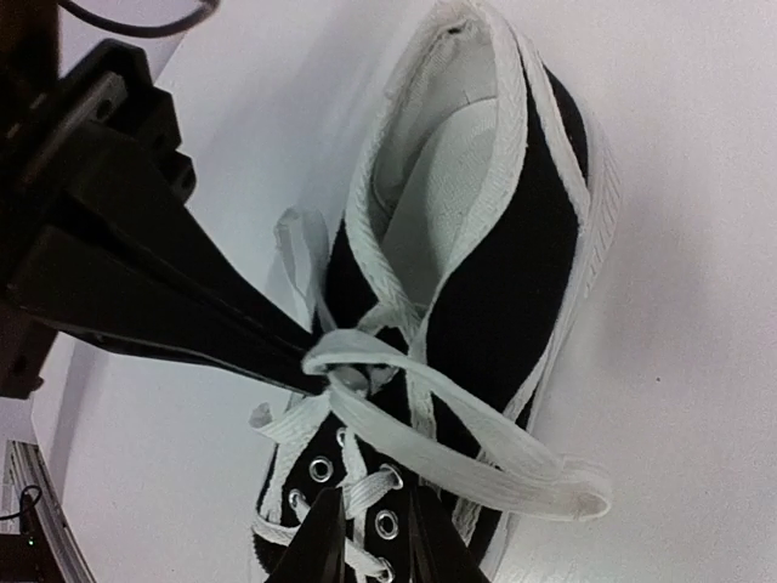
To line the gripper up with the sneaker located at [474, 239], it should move 2.1 centimeters to the right and 5.9 centimeters up.
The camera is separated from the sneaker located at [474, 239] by 8.8 centimeters.
